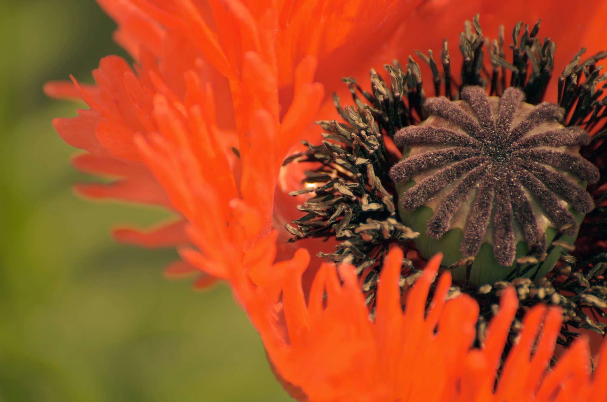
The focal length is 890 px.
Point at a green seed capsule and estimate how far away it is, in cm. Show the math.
Pixel: (494, 182)
Edges: (395, 143), (581, 219)
Apparent size = sqrt((581 - 395)^2 + (219 - 143)^2) = 201 px
Actual size: about 1.8 cm
Depth = focal length * actual size / apparent size = 890 * 1.8 / 201 = 8.0 cm
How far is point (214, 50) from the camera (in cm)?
7.5
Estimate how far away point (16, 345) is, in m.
0.094
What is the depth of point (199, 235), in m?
0.064
